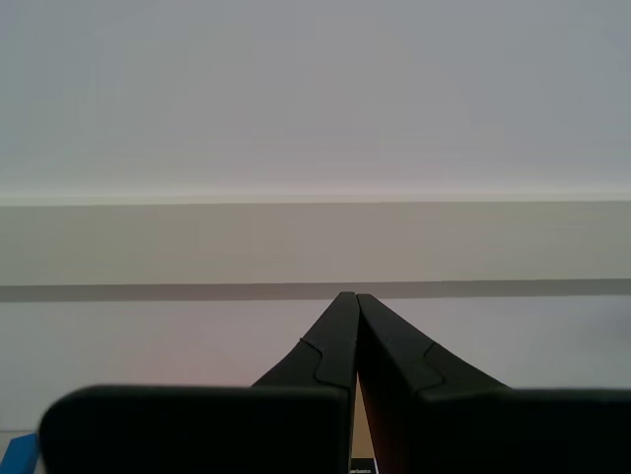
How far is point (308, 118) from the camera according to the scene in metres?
0.174

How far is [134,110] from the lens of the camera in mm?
174

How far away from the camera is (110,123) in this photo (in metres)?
0.176
